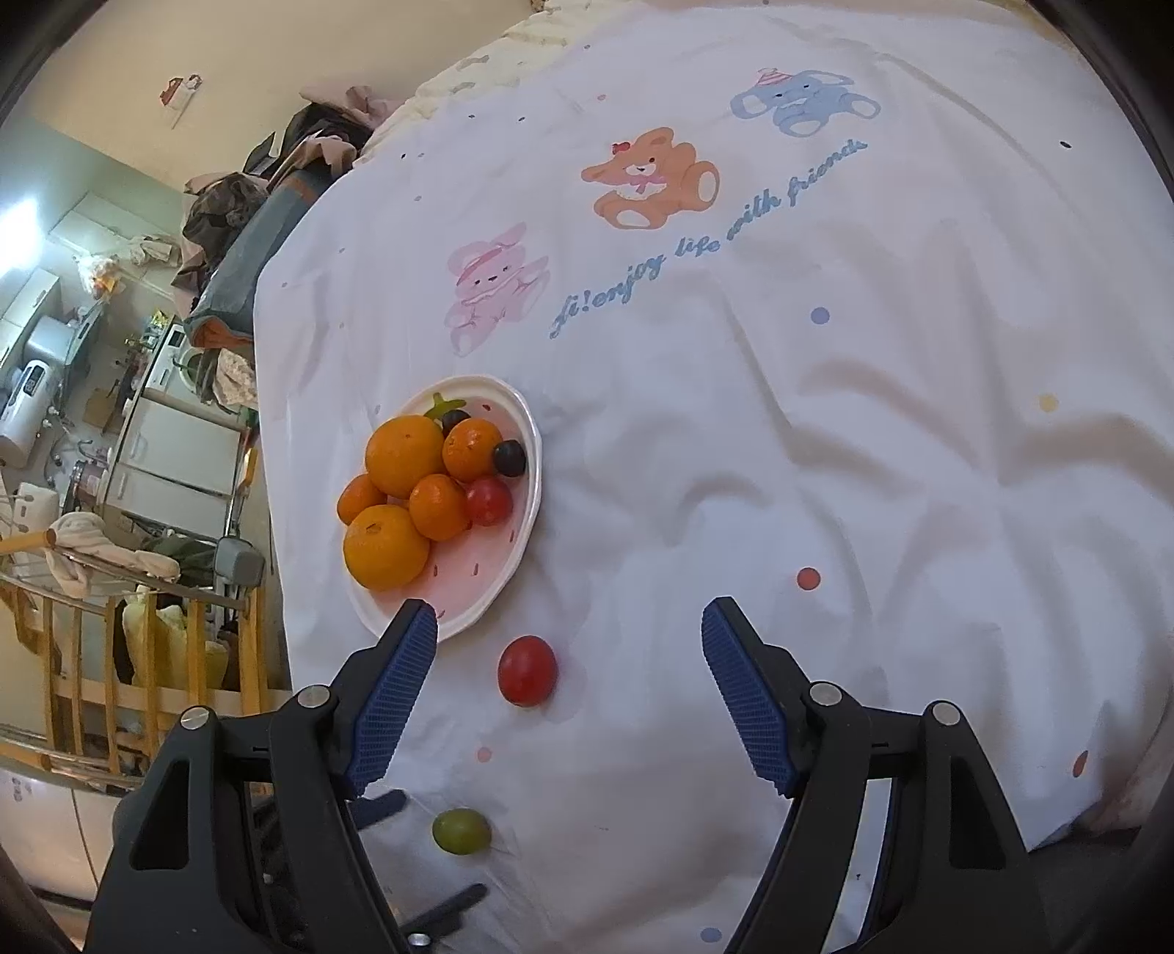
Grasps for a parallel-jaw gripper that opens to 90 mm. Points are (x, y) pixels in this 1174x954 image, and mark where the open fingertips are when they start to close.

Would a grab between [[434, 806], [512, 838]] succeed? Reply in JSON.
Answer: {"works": true}

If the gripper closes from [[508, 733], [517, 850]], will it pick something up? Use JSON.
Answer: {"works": false, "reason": "misses"}

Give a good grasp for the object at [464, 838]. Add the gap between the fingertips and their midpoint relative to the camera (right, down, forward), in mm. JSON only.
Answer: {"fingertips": [[460, 791], [480, 868]], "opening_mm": 52, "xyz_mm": [-59, 200, 205]}

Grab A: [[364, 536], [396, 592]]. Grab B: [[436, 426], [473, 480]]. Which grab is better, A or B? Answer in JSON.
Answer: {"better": "A", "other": "misses"}

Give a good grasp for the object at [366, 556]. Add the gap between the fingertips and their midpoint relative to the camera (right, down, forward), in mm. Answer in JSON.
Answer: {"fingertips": [[368, 602], [405, 493]], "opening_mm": 82, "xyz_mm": [-128, 42, 295]}

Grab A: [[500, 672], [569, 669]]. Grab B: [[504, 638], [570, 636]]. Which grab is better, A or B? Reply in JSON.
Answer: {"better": "A", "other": "slips"}

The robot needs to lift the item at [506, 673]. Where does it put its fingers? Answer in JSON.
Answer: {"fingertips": [[517, 623], [549, 724]]}

